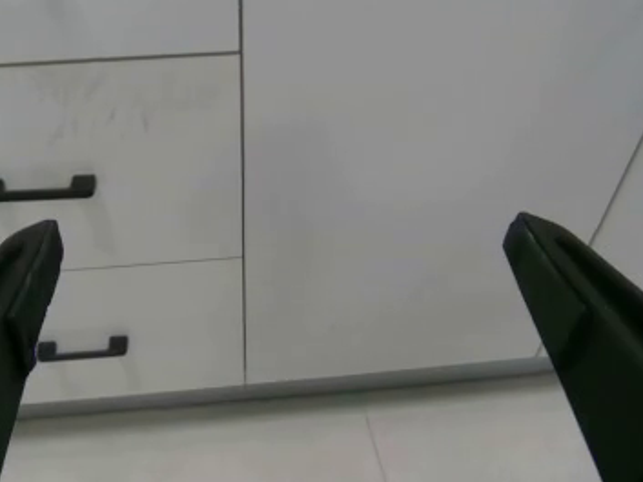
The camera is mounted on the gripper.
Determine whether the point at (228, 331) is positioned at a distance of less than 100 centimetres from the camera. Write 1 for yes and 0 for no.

1

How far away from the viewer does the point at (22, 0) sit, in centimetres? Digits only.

43.2

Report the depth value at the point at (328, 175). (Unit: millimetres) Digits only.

576

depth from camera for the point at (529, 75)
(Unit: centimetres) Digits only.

55.7

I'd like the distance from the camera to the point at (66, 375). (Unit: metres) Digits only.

0.677

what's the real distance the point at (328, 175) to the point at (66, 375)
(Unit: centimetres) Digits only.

39.4

